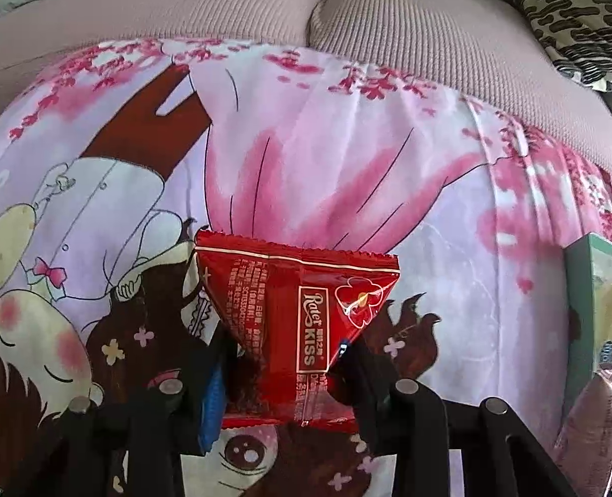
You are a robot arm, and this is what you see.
Given the red Rater KISS packet at (296,306) and point (518,220), the farther one from the lens is point (518,220).
Given point (331,113) and point (71,184), the farther one from the lens is point (331,113).
Given point (243,444) and point (505,348), the farther one from the lens is point (505,348).
Along the camera's viewing axis, point (470,331) is 6.1 inches out.
In camera coordinates, point (318,186) has a depth of 7.0 inches.
